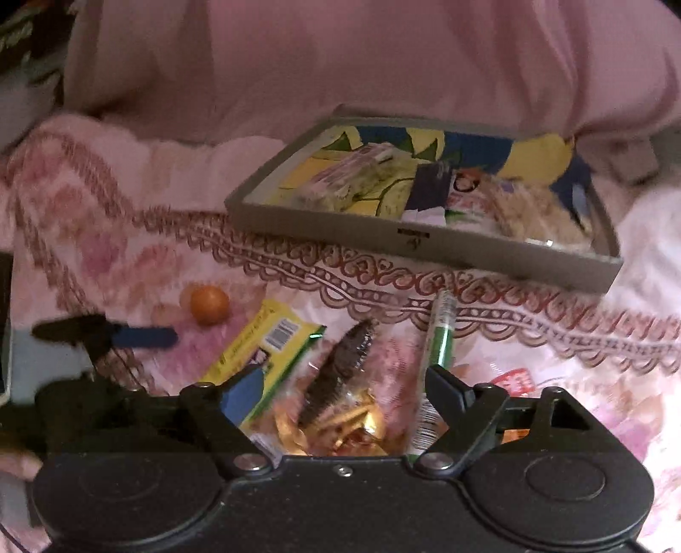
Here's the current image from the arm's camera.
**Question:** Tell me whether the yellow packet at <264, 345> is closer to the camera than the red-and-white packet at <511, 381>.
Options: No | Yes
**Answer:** No

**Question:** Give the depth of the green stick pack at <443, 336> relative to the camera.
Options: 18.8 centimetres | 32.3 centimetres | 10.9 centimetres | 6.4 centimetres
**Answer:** 18.8 centimetres

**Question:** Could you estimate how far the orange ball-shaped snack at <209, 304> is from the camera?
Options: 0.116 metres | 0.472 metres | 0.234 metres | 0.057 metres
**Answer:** 0.234 metres

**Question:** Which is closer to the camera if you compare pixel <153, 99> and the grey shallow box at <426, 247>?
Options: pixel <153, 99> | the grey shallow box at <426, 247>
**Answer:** the grey shallow box at <426, 247>

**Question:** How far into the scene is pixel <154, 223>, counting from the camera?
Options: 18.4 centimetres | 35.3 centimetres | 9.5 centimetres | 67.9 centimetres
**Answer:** 35.3 centimetres

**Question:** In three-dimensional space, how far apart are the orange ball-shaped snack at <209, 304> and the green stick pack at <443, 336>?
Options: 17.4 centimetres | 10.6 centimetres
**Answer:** 17.4 centimetres

